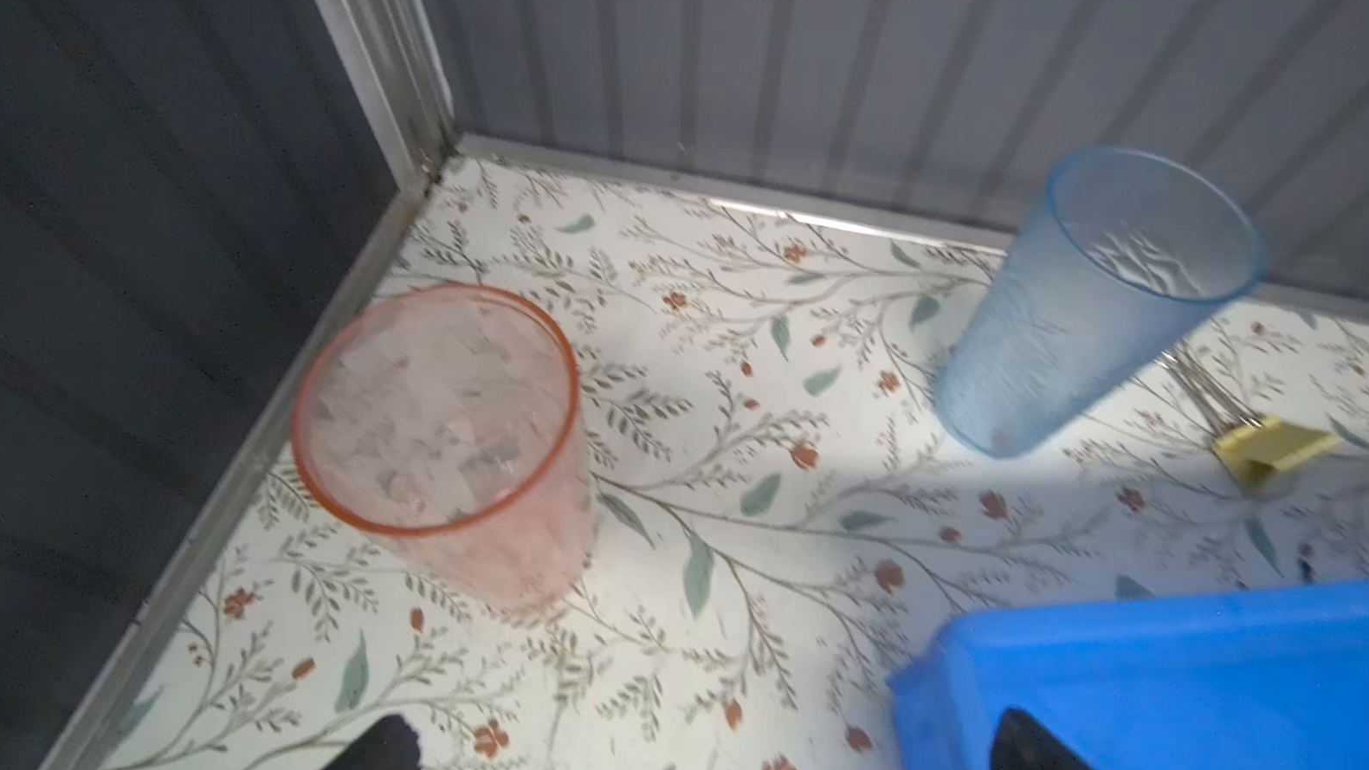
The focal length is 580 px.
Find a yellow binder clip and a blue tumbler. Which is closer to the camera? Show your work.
Yellow binder clip: at (1267, 440), depth ≈ 33.9 cm
Blue tumbler: at (1100, 297), depth ≈ 22.5 cm
Depths: 22.5 < 33.9
Answer: blue tumbler
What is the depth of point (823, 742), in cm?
26.2
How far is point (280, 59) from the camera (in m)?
0.343
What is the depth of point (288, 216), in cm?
36.6
